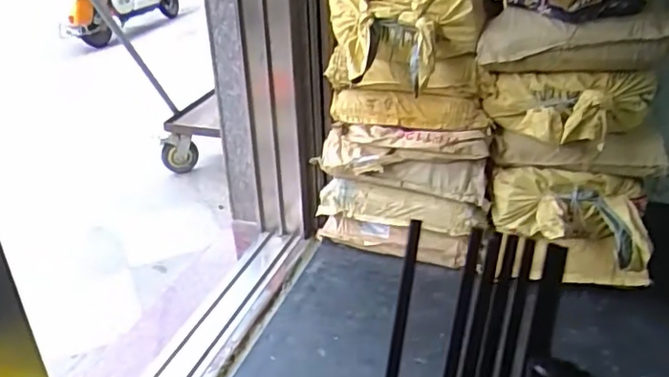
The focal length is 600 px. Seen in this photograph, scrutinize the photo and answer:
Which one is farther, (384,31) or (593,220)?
(593,220)

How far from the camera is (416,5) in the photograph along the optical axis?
53.74 inches

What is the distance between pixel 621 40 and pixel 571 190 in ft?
1.328

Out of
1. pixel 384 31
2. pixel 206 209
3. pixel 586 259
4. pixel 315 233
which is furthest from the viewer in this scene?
pixel 206 209

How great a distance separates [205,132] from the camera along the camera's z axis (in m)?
2.434

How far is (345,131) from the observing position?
5.310 feet

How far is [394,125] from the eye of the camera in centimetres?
161.3

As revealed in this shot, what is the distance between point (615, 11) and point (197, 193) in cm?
163.2

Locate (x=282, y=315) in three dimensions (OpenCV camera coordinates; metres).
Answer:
(-0.139, 0.338, 1.609)

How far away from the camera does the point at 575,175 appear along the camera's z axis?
5.004 ft

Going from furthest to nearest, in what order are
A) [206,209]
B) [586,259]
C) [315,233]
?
[206,209] → [315,233] → [586,259]

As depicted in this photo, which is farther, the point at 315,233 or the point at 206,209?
the point at 206,209

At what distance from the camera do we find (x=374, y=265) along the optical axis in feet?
5.757

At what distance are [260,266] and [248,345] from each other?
314 millimetres

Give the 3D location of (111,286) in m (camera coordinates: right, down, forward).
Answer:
(-0.721, 0.316, 1.958)

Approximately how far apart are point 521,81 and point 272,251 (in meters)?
0.845

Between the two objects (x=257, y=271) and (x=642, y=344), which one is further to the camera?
(x=257, y=271)

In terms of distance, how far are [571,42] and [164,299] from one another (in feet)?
3.929

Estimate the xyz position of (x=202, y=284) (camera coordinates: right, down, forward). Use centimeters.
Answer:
(-36.5, 26.5, 166.9)

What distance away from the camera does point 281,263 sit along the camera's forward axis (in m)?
1.787

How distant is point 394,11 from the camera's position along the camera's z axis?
140.3cm

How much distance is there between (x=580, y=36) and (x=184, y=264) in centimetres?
130.4

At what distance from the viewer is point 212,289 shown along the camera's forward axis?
5.244 feet
